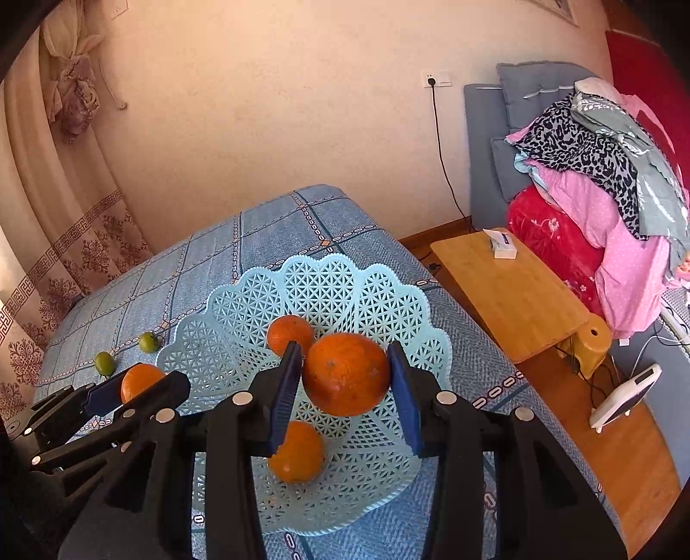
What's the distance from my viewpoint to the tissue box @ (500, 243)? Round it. Roughly 86 cm.
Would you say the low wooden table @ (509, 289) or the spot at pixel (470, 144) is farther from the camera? The spot at pixel (470, 144).
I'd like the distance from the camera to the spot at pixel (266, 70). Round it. Roughly 78 cm.
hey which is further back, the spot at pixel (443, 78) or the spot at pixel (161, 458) The spot at pixel (443, 78).
